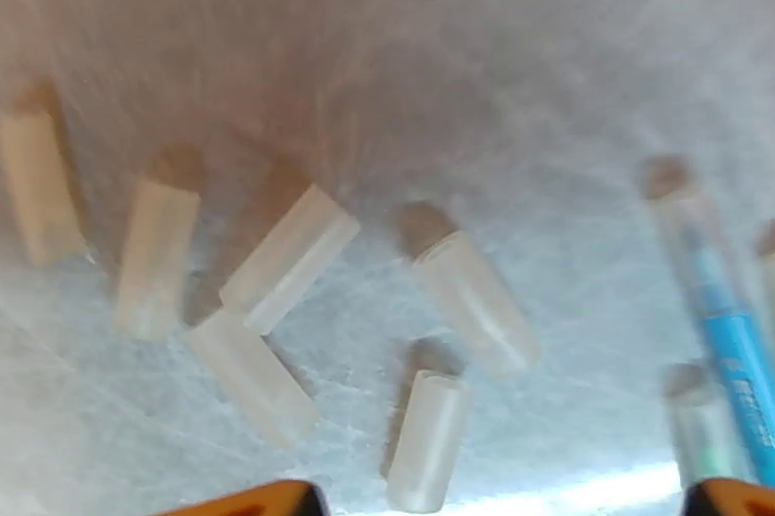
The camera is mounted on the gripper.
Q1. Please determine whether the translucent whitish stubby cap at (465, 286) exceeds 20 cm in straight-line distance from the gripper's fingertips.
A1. No.

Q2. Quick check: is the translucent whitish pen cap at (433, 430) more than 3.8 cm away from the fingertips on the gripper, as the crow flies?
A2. Yes.

